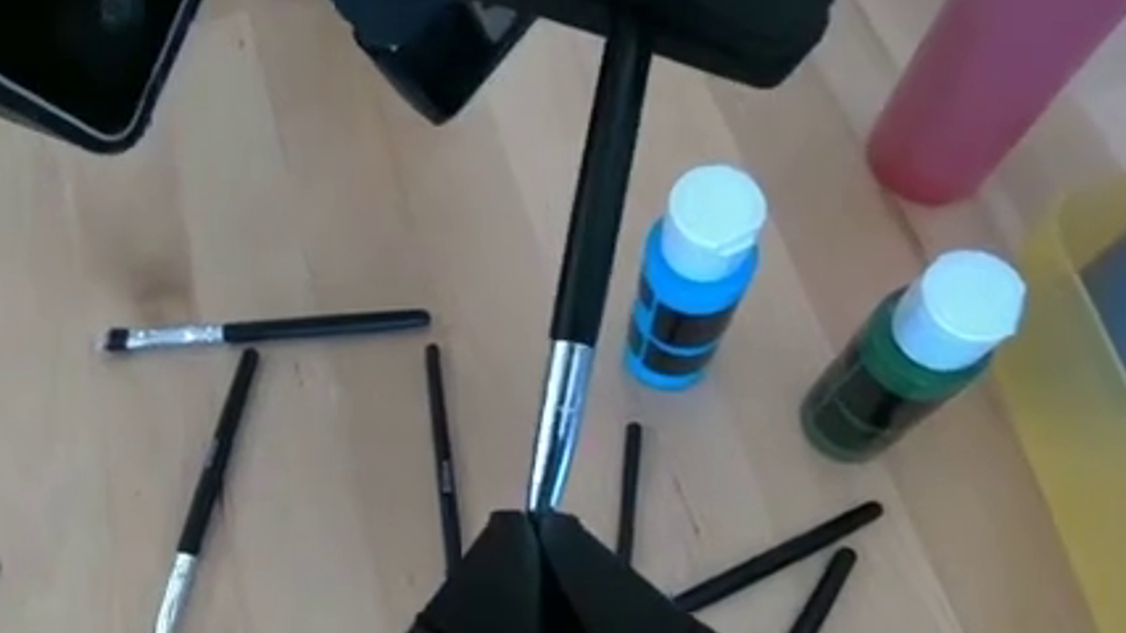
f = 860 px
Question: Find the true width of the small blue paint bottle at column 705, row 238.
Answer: The span of the small blue paint bottle at column 705, row 238 from edge to edge is 31 mm.

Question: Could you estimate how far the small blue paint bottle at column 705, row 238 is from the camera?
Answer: The depth at the small blue paint bottle at column 705, row 238 is 238 mm.

